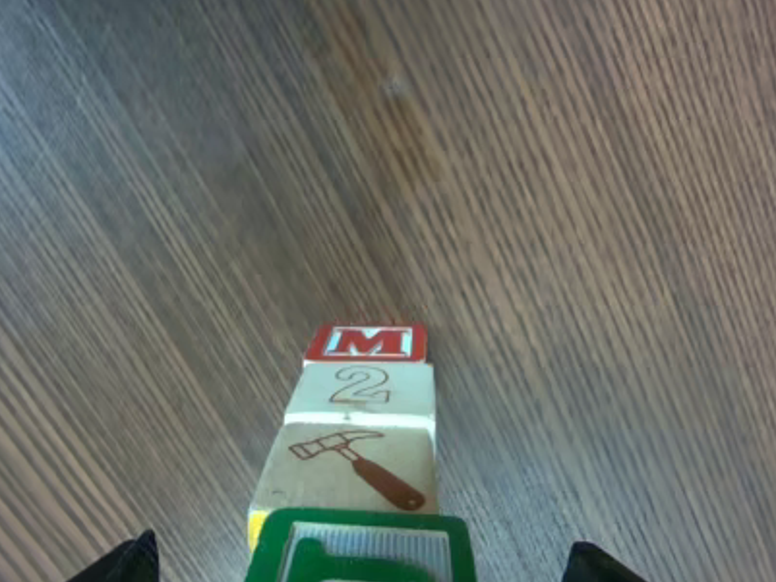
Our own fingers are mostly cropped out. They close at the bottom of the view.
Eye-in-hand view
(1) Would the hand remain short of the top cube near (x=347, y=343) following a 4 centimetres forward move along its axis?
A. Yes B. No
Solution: A
